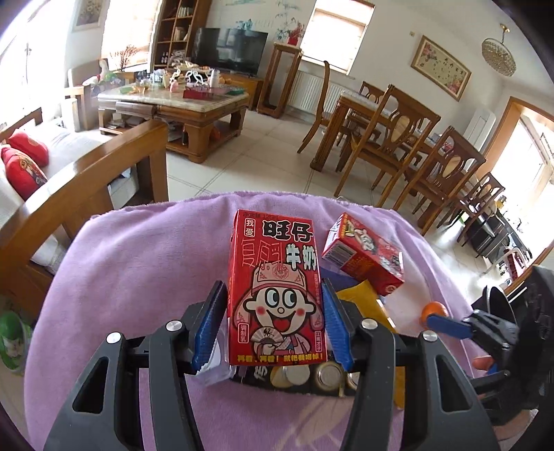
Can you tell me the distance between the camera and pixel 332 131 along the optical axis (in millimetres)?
1633

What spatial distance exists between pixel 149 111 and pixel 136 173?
2.945ft

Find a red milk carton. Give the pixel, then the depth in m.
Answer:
(275,295), 0.104 m

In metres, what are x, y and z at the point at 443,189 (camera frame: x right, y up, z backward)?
(1.496, 0.370, -1.407)

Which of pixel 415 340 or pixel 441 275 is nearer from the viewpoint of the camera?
pixel 415 340

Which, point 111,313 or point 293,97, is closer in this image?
point 111,313

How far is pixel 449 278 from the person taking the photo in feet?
0.823

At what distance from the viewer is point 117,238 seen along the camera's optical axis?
0.164 metres

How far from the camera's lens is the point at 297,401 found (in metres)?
0.119

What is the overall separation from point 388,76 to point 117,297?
3635 millimetres

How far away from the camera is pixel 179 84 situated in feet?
4.555

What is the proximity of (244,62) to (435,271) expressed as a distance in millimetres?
3387

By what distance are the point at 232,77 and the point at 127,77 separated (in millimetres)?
1483

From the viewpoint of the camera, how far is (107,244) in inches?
6.17

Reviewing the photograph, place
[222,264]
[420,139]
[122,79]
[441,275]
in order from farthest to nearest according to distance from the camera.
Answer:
1. [122,79]
2. [420,139]
3. [441,275]
4. [222,264]

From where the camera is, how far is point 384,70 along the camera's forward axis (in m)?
2.153

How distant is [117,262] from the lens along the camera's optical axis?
14.9cm

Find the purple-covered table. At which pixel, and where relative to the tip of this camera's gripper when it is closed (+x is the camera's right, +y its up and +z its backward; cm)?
(139, 264), offset (-11.3, 0.8, -2.5)

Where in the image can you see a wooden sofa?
[87,194]

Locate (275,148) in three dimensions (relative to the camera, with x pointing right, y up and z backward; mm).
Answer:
(24, 826, -2002)

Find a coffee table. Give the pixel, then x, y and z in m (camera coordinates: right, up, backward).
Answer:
(180, 104), at (-0.640, 0.886, -1.198)
